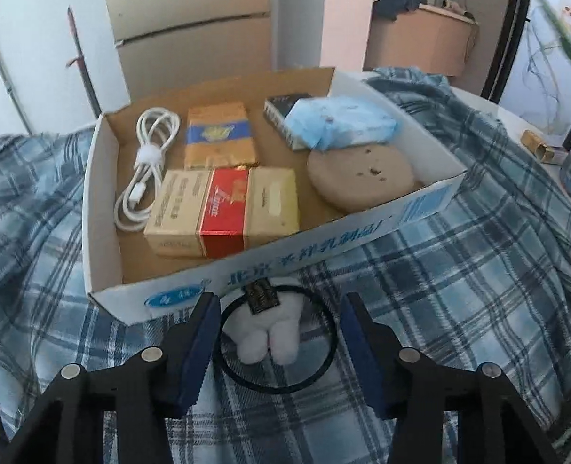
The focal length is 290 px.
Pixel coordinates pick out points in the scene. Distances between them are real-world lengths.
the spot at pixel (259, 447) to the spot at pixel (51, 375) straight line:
12cm
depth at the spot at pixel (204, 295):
11cm
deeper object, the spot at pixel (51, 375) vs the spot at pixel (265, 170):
the spot at pixel (265, 170)
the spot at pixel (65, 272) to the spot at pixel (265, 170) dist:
16cm
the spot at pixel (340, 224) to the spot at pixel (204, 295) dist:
7cm
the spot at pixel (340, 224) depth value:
14cm
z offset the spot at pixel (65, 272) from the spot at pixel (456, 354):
2cm
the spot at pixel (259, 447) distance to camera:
11cm
